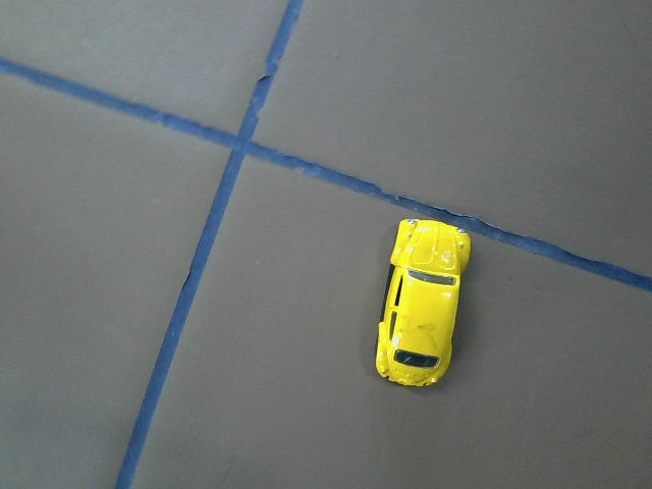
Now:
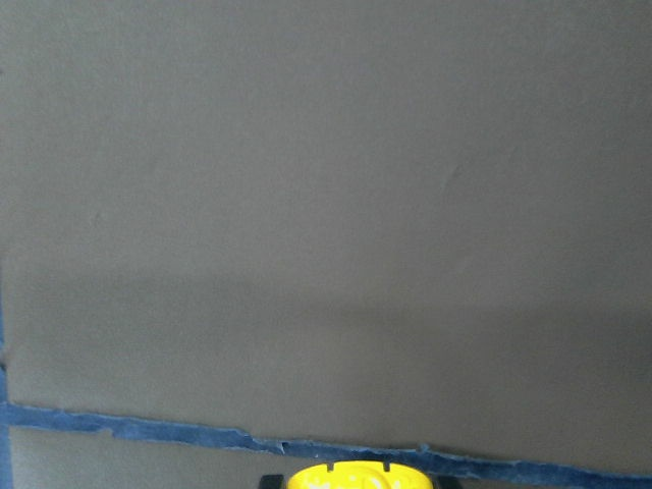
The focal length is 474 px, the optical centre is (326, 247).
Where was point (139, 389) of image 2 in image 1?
[327, 148]
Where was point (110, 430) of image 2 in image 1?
[303, 168]
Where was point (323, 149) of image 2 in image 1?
[457, 48]
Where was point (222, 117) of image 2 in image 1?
[412, 23]
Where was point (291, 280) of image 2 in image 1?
[426, 108]
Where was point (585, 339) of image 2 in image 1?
[571, 172]
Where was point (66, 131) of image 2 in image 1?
[334, 12]
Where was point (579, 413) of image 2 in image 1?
[563, 213]
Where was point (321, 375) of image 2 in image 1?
[429, 162]
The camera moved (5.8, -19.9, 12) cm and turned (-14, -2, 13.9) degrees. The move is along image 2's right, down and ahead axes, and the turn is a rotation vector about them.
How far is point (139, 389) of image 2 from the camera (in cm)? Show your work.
Match in image 1: (327, 148)
Lens distortion: small
Corrected for the turn = (327, 148) rotated by (14, 2, -13.9) degrees = (304, 20)
Disparity in y = 20 − 389 = -369 px
Pixels from centre = 20 − 247 = -227 px
Depth = (focal length × move down − pixels from centre × move ahead) / disparity = (474 × (-19.9) − (-227) × 12) / (-369) = (-9432.6 − (-2724)) / (-369) = -6708.6 / (-369) = 18.2 cm
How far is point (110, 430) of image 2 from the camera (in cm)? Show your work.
Match in image 1: (303, 168)
Lens distortion: small
Corrected for the turn = (303, 168) rotated by (14, 2, -13.9) degrees = (284, 49)
Disparity in y = 49 − 430 = -381 px
Pixels from centre = 49 − 247 = -198 px
Depth = (focal length × move down − pixels from centre × move ahead) / disparity = (474 × (-19.9) − (-198) × 12) / (-381) = (-9432.6 − (-2376)) / (-381) = -7056.6 / (-381) = 18.5 cm
